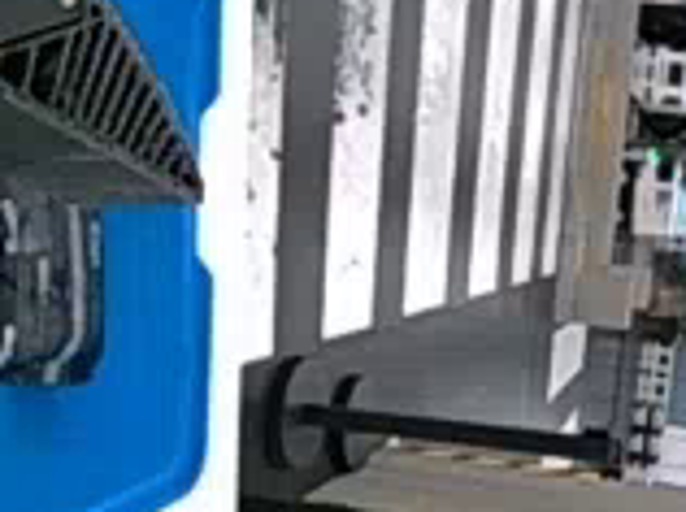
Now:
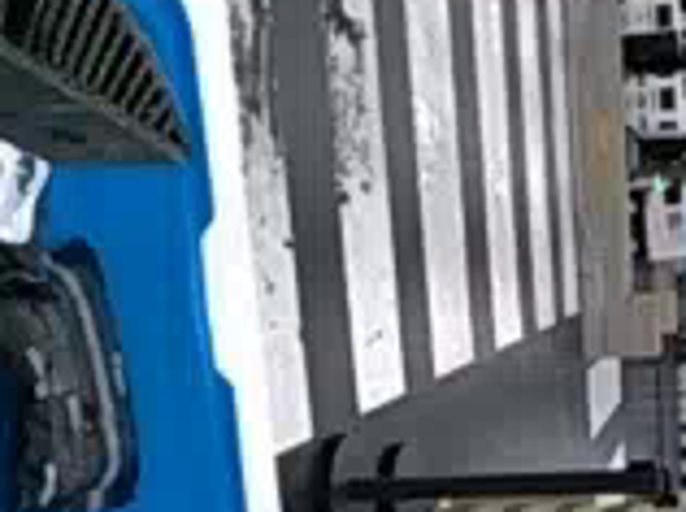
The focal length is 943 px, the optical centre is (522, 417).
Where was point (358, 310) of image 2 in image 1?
[336, 234]
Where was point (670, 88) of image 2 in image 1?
[680, 64]
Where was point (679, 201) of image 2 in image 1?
[671, 179]
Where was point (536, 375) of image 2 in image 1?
[502, 329]
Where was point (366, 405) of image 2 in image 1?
[330, 332]
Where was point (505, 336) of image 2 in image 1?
[478, 285]
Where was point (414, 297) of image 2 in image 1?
[394, 230]
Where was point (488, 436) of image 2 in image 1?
[447, 381]
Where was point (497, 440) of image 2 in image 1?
[455, 387]
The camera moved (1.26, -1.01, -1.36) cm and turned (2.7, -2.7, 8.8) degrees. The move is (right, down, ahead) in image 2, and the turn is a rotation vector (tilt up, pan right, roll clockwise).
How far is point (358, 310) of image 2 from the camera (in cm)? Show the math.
Match in image 1: (336, 234)
Lens distortion: small
Without the rotation = (336, 234) rotated by (-2.7, 2.7, -8.8) degrees = (361, 308)
Parallax in x = 361 - 358 = 3 px, too small to triangulate
Depth by eye ~ 283.5 cm
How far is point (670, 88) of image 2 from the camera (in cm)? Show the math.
Match in image 1: (680, 64)
Lens distortion: small
Without the rotation = (680, 64) rotated by (-2.7, 2.7, -8.8) degrees = (671, 88)
Parallax in x = 671 - 670 = 1 px, too small to triangulate
Depth by eye ~ 944.0 cm
